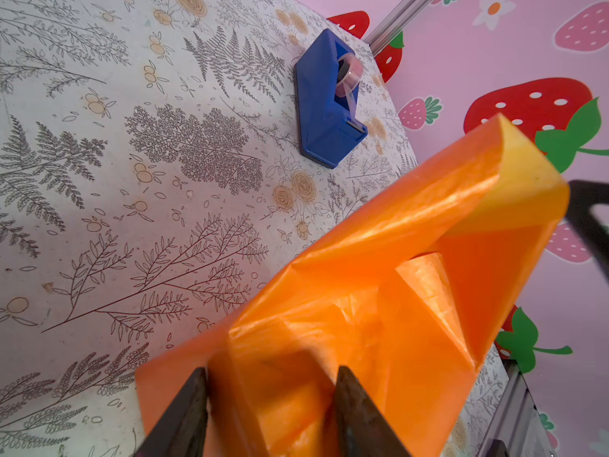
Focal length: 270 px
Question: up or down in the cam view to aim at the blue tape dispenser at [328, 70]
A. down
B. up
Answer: B. up

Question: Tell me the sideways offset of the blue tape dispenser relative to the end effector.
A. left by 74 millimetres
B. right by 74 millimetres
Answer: B. right by 74 millimetres

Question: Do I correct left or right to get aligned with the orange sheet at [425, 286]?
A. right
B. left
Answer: A. right

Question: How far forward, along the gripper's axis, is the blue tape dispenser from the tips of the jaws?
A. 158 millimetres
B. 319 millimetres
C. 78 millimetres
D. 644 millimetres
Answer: B. 319 millimetres

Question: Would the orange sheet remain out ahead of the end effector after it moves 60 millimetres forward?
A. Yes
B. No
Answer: B. No

